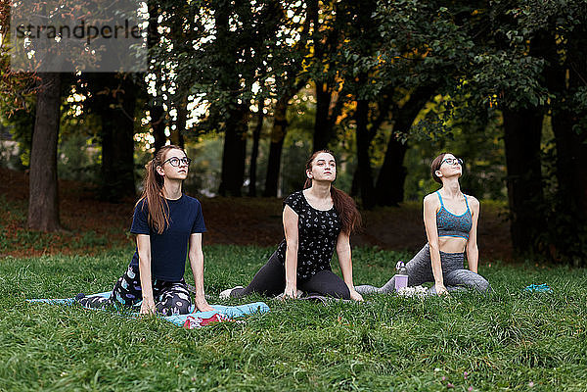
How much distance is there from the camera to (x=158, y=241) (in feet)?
19.8

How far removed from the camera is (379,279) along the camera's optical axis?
30.6 feet

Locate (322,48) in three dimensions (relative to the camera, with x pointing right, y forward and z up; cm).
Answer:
(64, 1322, 327)

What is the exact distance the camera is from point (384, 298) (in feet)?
20.3

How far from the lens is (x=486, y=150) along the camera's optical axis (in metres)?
31.0

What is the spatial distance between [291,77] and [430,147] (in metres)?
19.4

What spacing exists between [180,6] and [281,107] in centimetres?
614

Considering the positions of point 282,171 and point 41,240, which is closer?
point 41,240

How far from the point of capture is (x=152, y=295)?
18.7ft

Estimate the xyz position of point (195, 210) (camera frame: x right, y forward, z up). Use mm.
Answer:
(-1022, 6195, -147)

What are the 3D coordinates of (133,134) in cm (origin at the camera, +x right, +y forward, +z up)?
(-507, 1889, 194)

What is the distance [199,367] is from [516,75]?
7603mm

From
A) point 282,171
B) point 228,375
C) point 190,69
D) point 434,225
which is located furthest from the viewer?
point 282,171

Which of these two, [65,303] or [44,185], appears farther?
[44,185]

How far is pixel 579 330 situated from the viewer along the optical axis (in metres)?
5.19

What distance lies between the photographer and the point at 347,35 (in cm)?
1341

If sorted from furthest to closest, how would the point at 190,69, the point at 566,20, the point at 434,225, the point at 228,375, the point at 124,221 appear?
the point at 124,221
the point at 190,69
the point at 566,20
the point at 434,225
the point at 228,375

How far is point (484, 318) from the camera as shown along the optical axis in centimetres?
532

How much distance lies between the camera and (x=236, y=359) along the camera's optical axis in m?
4.44

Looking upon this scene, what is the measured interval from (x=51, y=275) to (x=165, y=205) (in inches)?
124

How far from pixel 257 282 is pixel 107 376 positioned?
317cm

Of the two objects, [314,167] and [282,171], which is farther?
[282,171]

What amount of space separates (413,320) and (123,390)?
2663 mm
